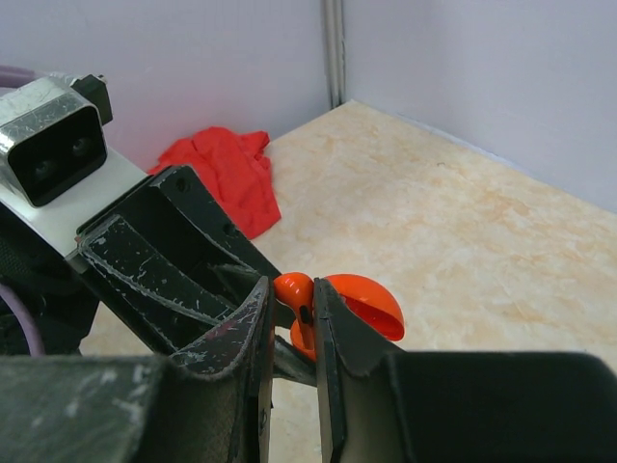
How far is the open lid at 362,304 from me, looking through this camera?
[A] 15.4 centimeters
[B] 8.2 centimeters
A
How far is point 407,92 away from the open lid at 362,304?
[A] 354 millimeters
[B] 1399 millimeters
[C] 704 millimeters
C
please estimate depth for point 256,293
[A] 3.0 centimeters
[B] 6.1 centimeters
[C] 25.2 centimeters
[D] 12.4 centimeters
D
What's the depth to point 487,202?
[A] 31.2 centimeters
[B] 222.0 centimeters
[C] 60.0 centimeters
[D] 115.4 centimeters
C
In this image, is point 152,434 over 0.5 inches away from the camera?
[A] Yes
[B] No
A
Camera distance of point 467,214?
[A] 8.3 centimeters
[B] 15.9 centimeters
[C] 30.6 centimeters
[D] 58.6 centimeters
D
